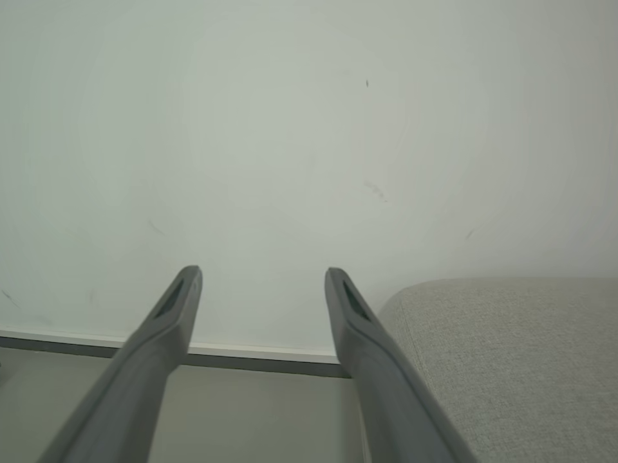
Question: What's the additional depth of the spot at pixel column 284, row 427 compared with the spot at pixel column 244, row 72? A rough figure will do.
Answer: 0.09m.

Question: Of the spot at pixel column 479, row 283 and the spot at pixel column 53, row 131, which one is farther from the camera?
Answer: The spot at pixel column 53, row 131.

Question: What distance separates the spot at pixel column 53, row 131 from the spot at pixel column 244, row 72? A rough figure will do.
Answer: 0.39m.

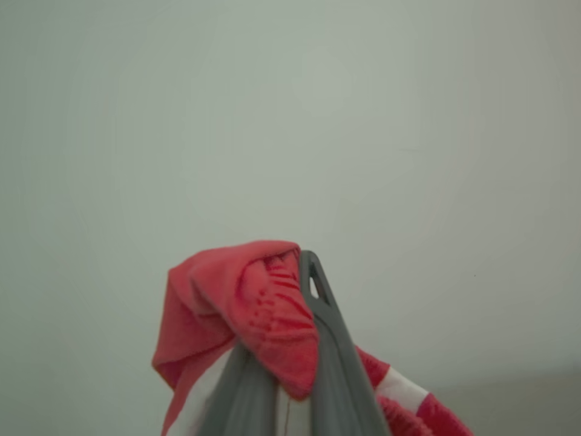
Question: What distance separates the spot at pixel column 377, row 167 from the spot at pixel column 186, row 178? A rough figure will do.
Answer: 0.42m.

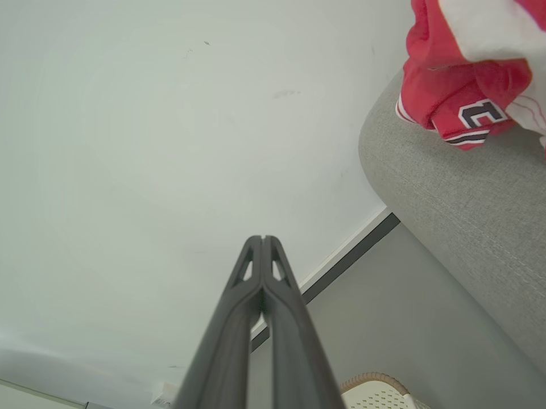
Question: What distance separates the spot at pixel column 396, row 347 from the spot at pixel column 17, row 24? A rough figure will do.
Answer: 0.92m.

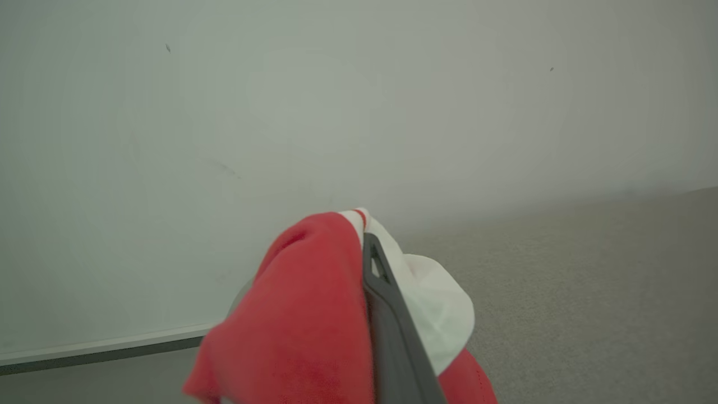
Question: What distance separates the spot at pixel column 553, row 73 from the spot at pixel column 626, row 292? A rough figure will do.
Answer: 0.31m.

